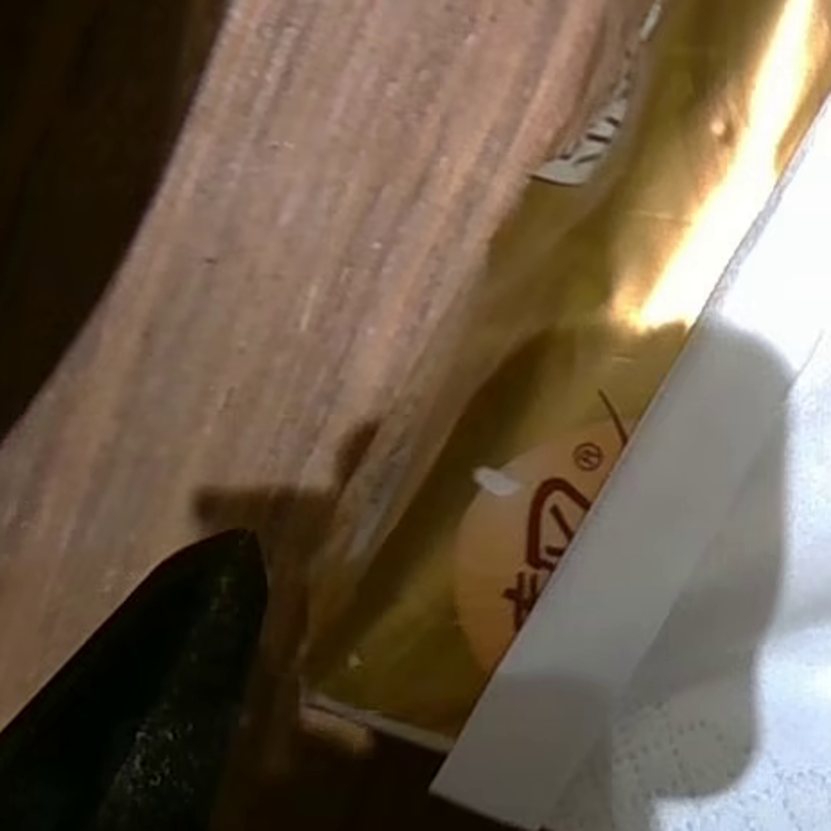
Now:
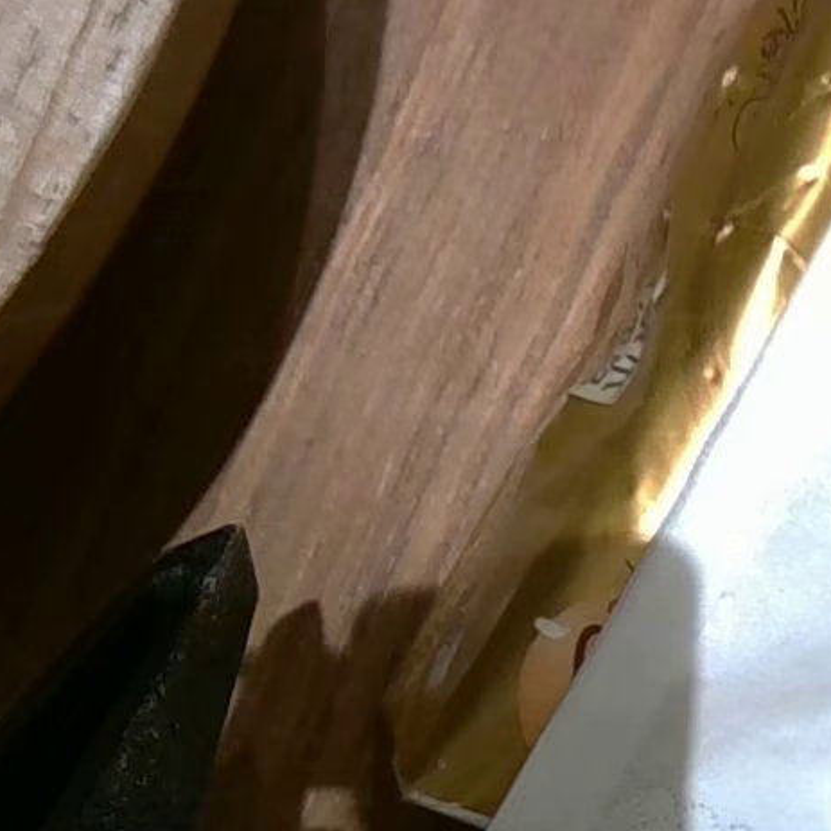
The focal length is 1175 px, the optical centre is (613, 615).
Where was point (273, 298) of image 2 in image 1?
[155, 72]
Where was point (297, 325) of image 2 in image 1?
[188, 108]
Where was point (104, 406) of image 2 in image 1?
out of view
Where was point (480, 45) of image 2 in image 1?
out of view
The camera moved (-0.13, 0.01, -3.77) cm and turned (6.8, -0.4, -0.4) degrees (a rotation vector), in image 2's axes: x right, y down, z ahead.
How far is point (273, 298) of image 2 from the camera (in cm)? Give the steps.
Same point in image 1: (155, 72)
Lens distortion: small
Without the rotation = (155, 72) rotated by (-6.8, 0.4, 0.4) degrees = (188, 231)
Parallax in x = 188 - 273 = -85 px
Pixels from centre = 188 - 613 = -425 px
Depth = (focal length * move right - pixels from centre * move ahead) / parallax = (1175 * (-0.13) - (-425) * (-3.77)) / (-85) = (-152.75 - 1602.25) / (-85) = -1755 / (-85) = 20.6 cm
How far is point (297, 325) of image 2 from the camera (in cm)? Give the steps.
Same point in image 1: (188, 108)
Lens distortion: small
Without the rotation = (188, 108) rotated by (-6.8, 0.4, 0.4) degrees = (218, 264)
Parallax in x = 218 - 297 = -79 px
Pixels from centre = 218 - 613 = -395 px
Depth = (focal length * move right - pixels from centre * move ahead) / parallax = (1175 * (-0.13) - (-395) * (-3.77)) / (-79) = (-152.75 - 1489.15) / (-79) = -1641.9 / (-79) = 20.8 cm
